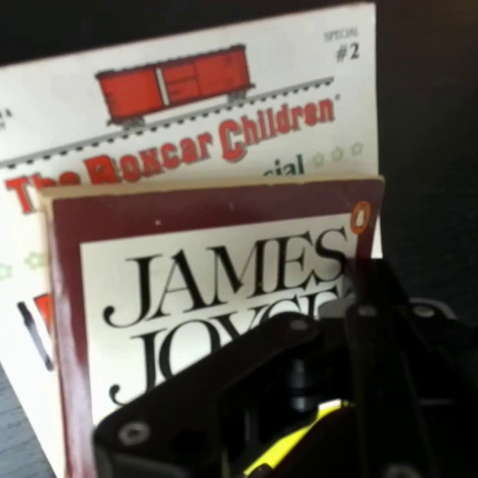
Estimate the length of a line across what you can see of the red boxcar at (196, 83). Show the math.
Real size: about 4.2 cm
Edge pixels: (105, 101), (248, 73)
Apparent size = sqrt((248 - 105)^2 + (101 - 73)^2) = 146 px
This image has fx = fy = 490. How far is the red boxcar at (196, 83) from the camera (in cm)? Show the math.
Distance from the camera = focal length * real size / apparent size = 490 * 4.2 / 146 = 14.1 cm
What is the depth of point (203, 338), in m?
0.147
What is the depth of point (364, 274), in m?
0.152
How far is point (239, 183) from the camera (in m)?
0.141
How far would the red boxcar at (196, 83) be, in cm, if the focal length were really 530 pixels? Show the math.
Distance from the camera = focal length * real size / apparent size = 530 * 4.2 / 146 = 15.2 cm
